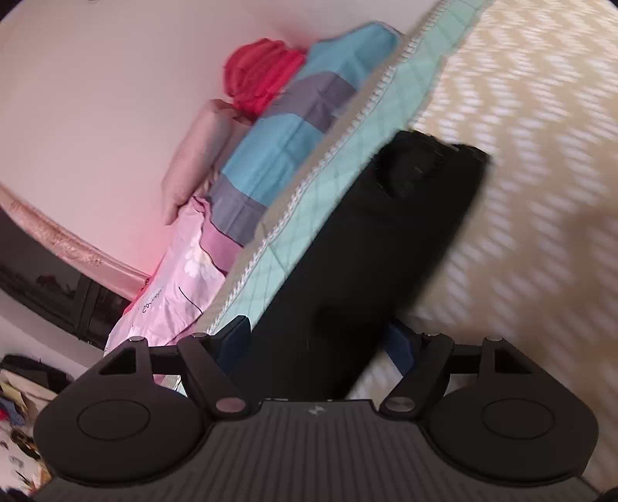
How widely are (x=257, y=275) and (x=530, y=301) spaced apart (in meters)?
0.25

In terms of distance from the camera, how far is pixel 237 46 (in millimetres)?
1016

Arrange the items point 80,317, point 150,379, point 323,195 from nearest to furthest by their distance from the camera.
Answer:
point 150,379, point 323,195, point 80,317

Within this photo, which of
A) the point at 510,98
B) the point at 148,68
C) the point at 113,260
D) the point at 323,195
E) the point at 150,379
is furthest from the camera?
the point at 113,260

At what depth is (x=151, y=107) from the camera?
1.03m

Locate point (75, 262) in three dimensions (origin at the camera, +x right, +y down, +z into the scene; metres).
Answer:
(-1.386, 0.054, 1.228)

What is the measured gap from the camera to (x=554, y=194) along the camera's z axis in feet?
0.33

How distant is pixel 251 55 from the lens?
3.152ft

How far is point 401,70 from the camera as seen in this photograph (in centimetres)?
25.1

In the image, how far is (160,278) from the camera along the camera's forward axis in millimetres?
1015

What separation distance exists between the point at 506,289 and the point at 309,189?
0.712 feet

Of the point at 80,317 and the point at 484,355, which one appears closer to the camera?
the point at 484,355

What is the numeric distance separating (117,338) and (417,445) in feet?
4.79

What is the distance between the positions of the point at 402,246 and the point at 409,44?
27.7 cm

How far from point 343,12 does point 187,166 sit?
782mm

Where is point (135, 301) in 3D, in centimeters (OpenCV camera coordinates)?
(-93.6, 24.8, 126.3)

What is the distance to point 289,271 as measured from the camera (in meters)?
0.25

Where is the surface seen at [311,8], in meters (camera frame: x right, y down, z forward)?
(-0.017, -0.881, 0.761)

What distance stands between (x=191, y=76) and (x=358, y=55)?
0.81 metres

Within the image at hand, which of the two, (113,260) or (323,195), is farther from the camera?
(113,260)

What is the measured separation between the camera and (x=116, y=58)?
0.84 meters

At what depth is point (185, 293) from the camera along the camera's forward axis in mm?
803

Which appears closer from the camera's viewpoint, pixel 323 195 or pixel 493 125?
pixel 493 125
